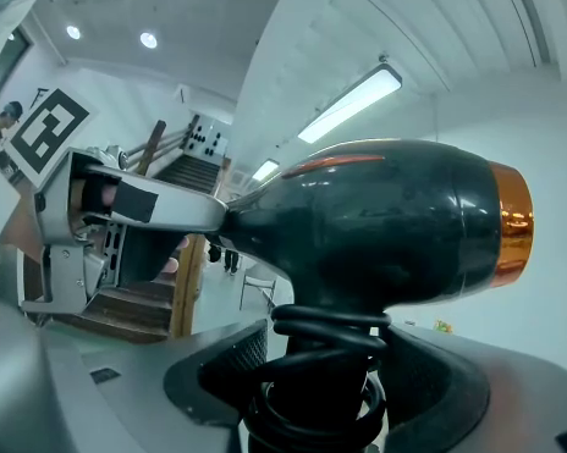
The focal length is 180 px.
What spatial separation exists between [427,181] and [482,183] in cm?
2.9

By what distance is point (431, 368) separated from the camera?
0.047m

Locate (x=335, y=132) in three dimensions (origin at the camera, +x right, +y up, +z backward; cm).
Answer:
(60.3, 118.1, -209.9)

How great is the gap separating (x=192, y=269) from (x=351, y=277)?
1452 mm

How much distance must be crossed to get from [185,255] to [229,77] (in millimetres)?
4499

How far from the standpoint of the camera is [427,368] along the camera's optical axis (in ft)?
0.164

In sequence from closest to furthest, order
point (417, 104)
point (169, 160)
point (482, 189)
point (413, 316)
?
point (482, 189)
point (413, 316)
point (417, 104)
point (169, 160)

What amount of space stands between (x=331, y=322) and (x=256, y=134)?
2.877 metres

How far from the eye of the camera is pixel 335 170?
9.0 cm

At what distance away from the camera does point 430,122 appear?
1023 millimetres

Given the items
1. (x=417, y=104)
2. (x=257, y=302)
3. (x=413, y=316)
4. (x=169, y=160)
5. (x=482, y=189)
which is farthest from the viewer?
(x=169, y=160)

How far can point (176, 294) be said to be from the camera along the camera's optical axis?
1.267 metres

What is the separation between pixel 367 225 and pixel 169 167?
5099mm

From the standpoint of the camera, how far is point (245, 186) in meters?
4.918

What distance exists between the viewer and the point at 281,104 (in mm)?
1827

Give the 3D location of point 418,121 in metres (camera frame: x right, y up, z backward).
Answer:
(1.048, 0.890, -1.136)

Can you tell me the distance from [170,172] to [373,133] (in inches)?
167.83

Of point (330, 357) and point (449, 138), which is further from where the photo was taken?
point (449, 138)

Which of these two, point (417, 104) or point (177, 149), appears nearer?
point (417, 104)

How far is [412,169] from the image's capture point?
0.071 metres

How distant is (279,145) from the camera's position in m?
2.819

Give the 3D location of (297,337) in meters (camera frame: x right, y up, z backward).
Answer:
(0.006, -0.059, -0.089)

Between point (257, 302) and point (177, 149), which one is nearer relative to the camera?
point (257, 302)
